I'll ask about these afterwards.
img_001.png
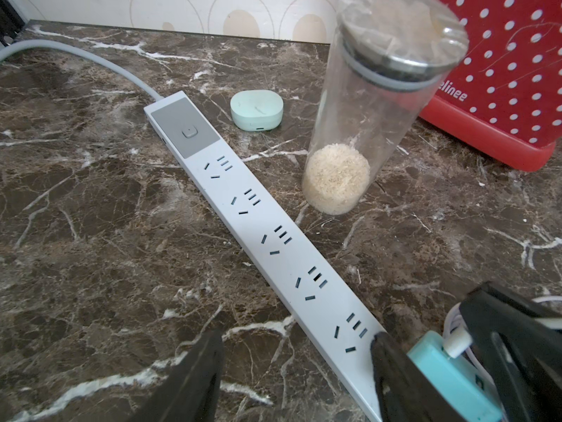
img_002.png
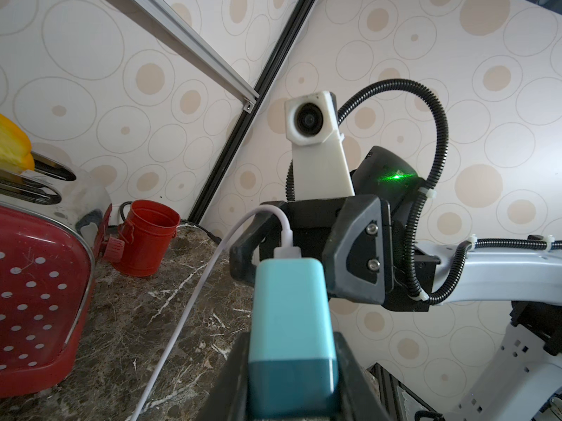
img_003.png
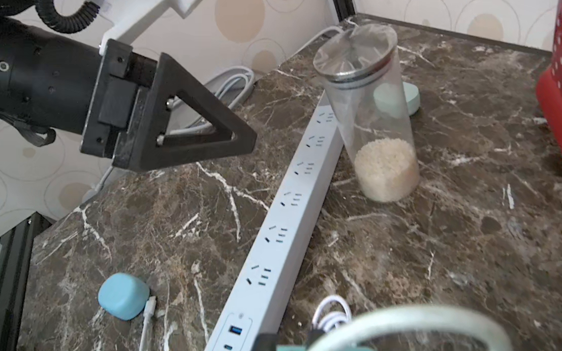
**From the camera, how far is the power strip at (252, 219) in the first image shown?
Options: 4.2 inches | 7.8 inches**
7.8 inches

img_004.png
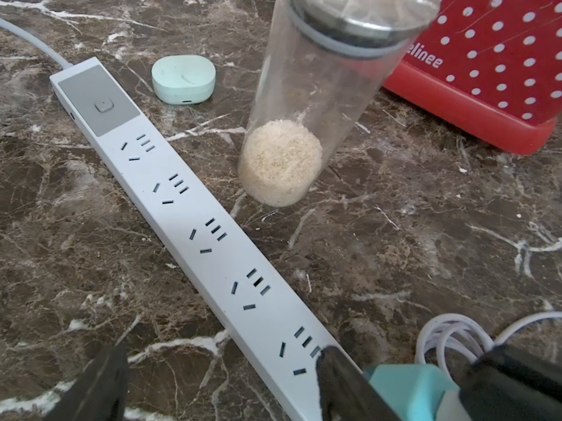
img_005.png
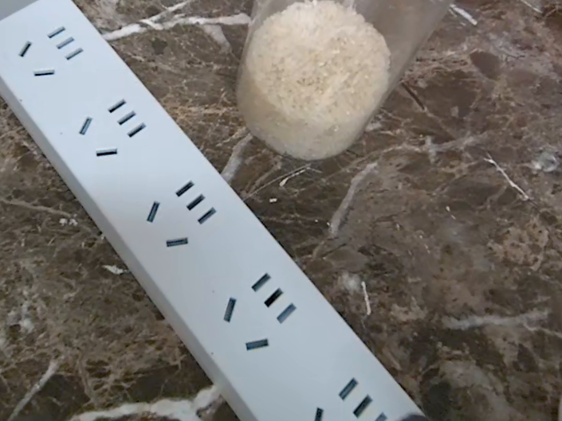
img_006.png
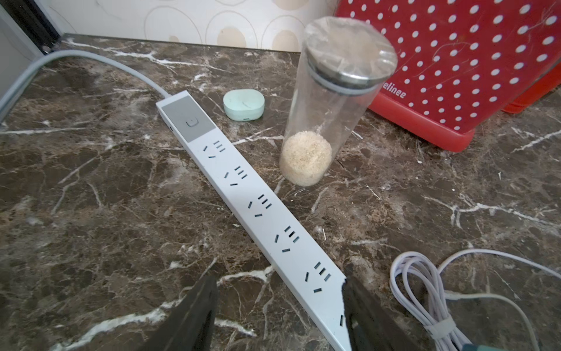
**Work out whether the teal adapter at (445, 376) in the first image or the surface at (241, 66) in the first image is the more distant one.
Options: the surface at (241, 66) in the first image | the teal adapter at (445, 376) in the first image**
the surface at (241, 66) in the first image

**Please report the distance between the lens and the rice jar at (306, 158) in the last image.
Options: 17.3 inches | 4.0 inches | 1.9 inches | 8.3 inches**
8.3 inches

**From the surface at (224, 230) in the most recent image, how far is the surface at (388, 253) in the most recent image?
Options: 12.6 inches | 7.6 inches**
7.6 inches

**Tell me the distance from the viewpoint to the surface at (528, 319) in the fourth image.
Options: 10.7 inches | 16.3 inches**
10.7 inches

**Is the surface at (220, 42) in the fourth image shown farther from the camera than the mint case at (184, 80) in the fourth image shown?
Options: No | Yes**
Yes

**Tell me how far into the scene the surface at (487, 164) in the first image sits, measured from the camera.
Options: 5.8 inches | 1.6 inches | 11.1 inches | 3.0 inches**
11.1 inches

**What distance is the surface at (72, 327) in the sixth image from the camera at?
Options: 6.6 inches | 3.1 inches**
6.6 inches

